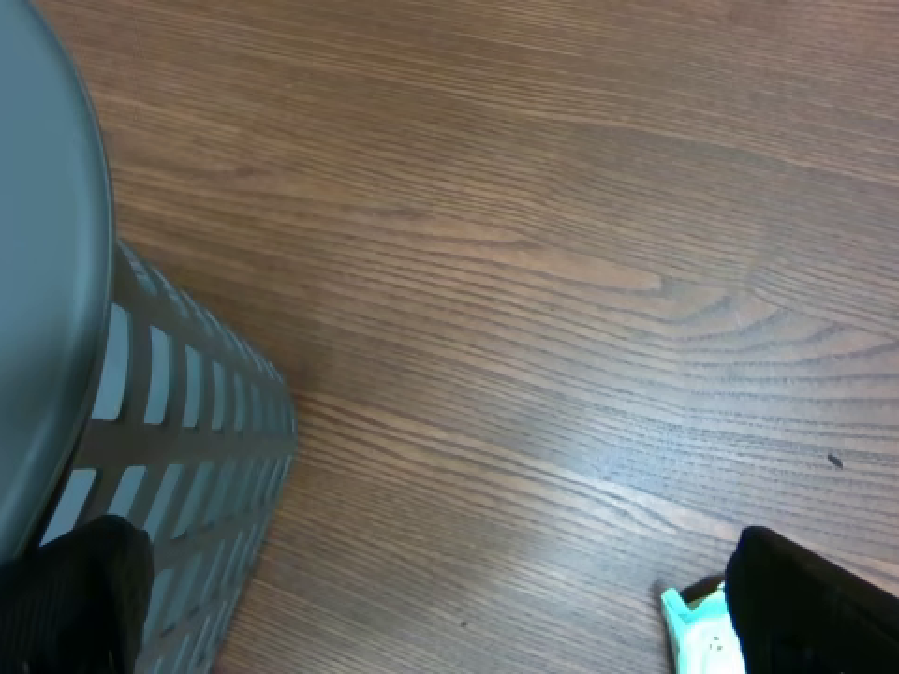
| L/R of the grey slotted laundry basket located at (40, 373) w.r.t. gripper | Left |
